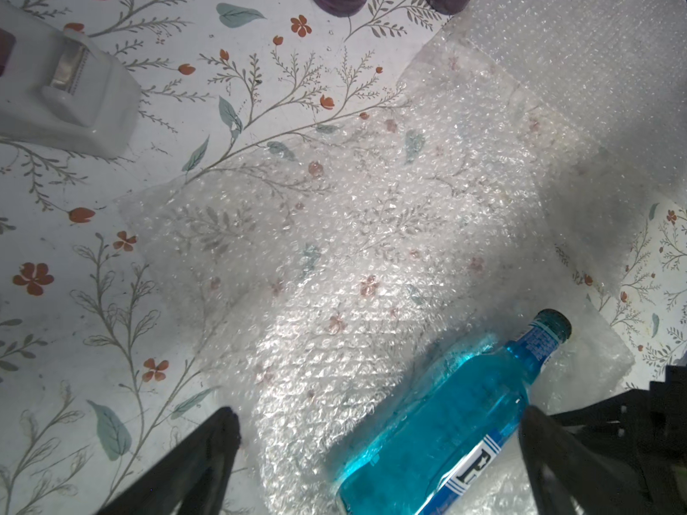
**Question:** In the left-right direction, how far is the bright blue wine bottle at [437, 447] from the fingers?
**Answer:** 0.038 m to the right, roughly.

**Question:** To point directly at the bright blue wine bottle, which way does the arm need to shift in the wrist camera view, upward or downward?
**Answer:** Down, in the image.

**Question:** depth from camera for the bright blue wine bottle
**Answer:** Its depth is about 0.180 m.

